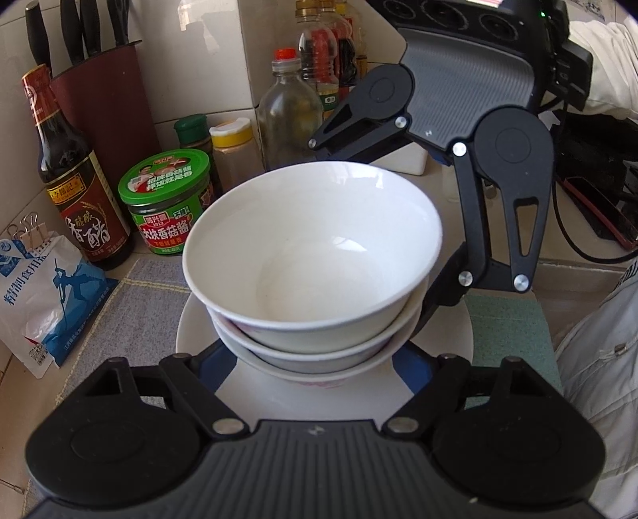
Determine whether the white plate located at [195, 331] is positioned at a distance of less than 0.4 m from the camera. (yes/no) yes
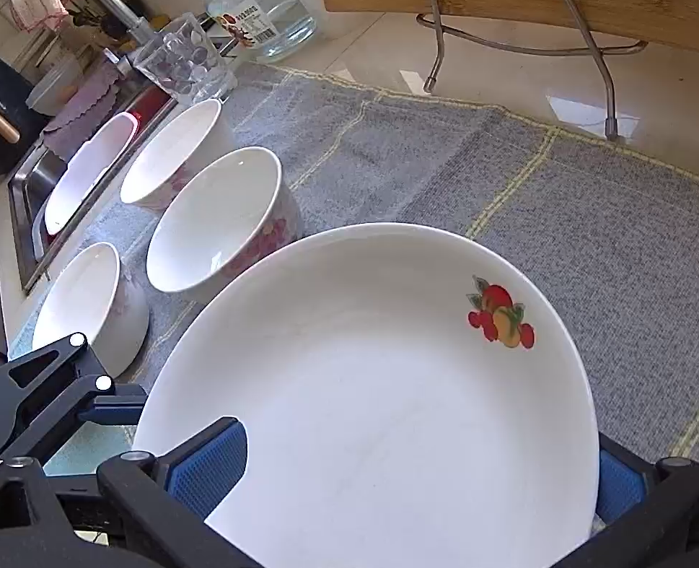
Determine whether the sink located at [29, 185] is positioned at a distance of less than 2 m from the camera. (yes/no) yes
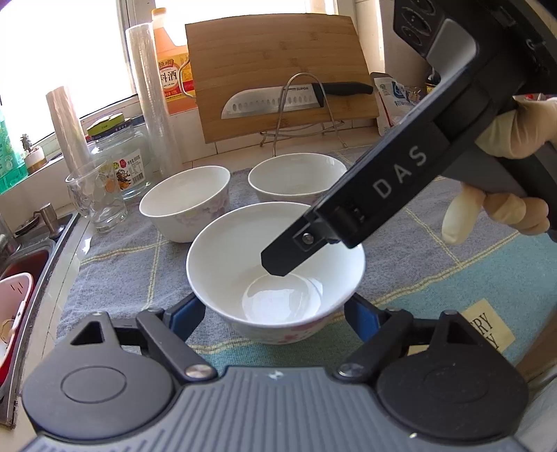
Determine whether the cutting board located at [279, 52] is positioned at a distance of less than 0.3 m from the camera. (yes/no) no
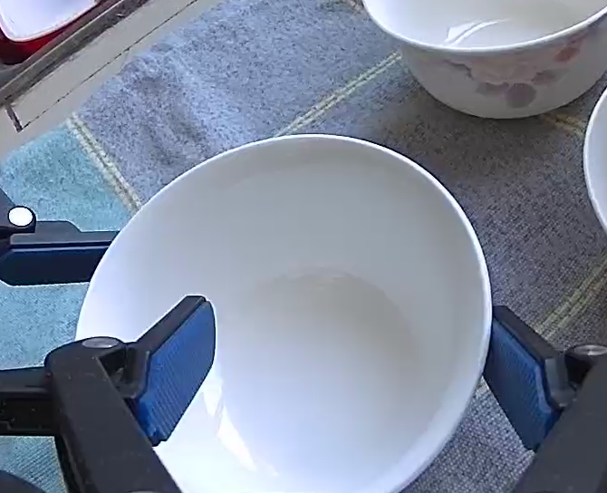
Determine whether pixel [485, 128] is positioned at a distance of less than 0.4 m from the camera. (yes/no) yes
